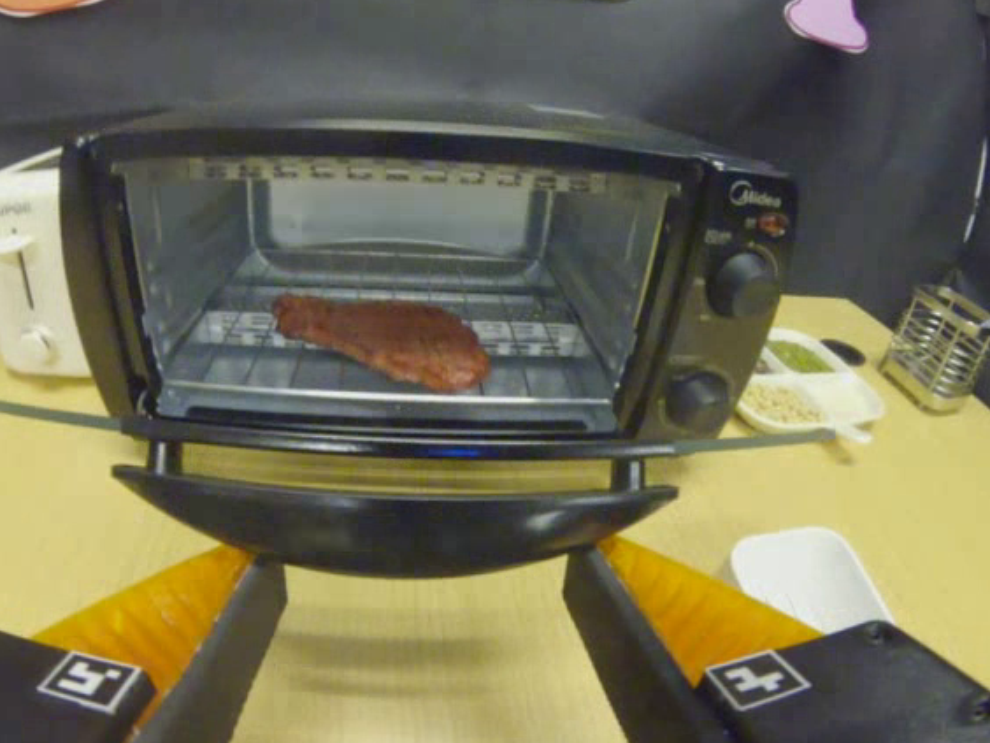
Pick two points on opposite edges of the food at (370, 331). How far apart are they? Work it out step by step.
True size ≈ 12.7 cm
Edge pixels: (275, 308), (491, 362)
Size in pixels = √((491 - 275)² + (362 - 308)²) = 223 px
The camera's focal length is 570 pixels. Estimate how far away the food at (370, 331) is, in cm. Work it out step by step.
Depth = focal length × true size / size in pixels = 570 × 12.7 / 223 = 32.5 cm
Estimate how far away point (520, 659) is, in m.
0.189
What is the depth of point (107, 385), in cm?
25.0
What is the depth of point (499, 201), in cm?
41.6
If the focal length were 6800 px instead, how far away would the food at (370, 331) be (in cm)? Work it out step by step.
Depth = focal length × true size / size in pixels = 6800 × 12.7 / 223 = 387.3 cm
